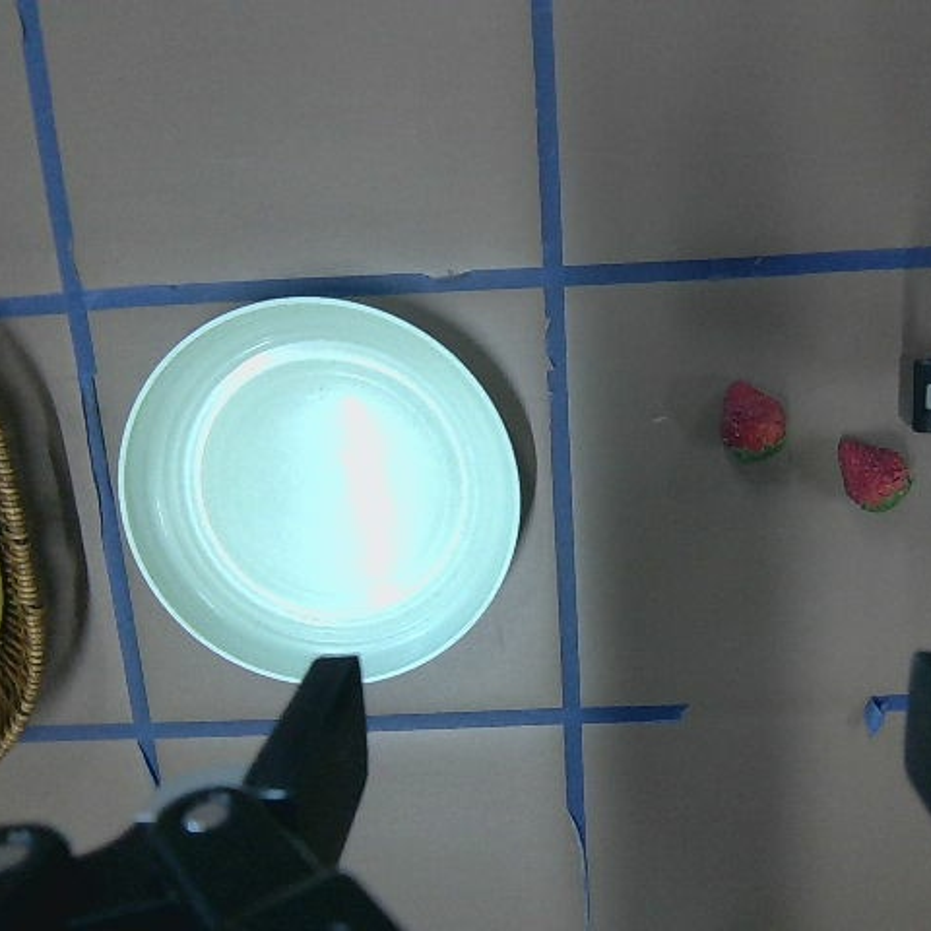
What's the minimum gripper opening that fits around the strawberry at pixel (x=753, y=417)?
That'd be about 2.9 centimeters.
